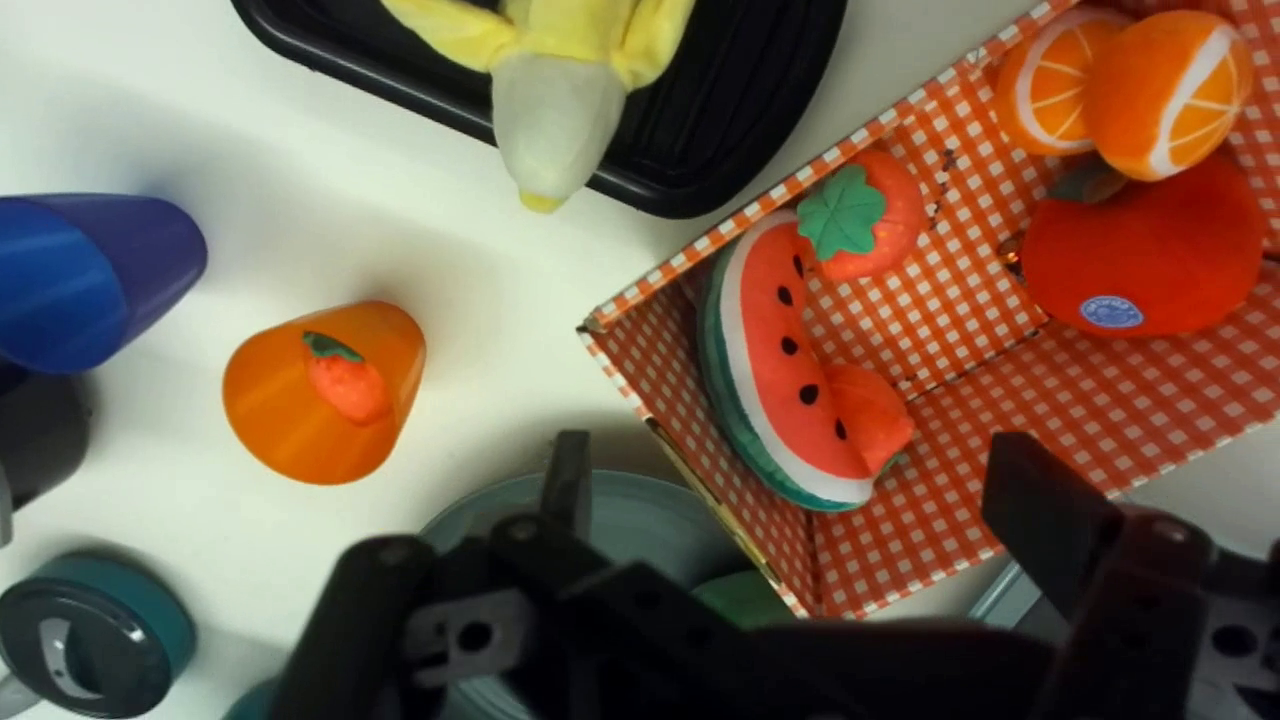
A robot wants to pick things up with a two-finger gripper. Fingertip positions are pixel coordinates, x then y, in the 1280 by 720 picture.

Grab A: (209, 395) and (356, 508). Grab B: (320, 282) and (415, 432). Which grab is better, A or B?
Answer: B

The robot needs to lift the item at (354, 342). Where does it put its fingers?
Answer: [[294, 299], [424, 426]]

